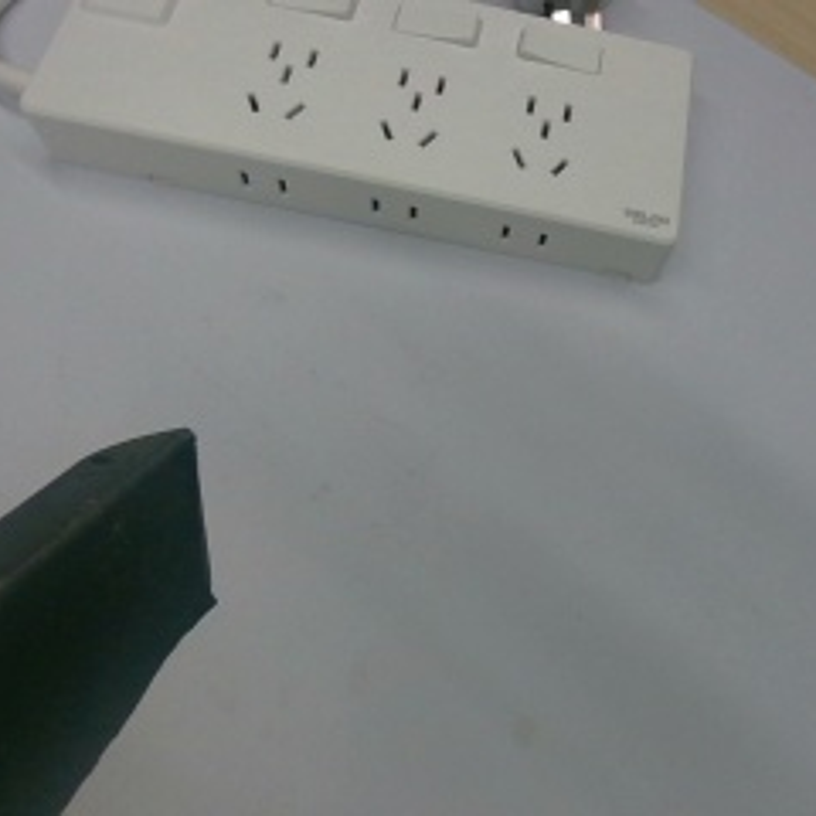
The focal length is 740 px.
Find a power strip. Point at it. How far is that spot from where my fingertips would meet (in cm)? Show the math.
Where the fingertips would meet: at (550, 450), depth ~ 11.2 cm
Power strip: at (450, 120), depth ~ 24.5 cm
Forward = object depth - fingertip depth = 24.5 - 11.2 = 13.3 cm
Right of the fingertips ~ -2.3 cm
Down from the fingertips ~ -10.2 cm
Straight-line distance = sqrt(forward**2 + right**2 + down**2) = sqrt(13.3**2 + (-2.3)**2 + (-10.2)**2) = 16.9 cm
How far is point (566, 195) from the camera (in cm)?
23.9
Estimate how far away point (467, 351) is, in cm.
24.1
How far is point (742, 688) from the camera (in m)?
0.211
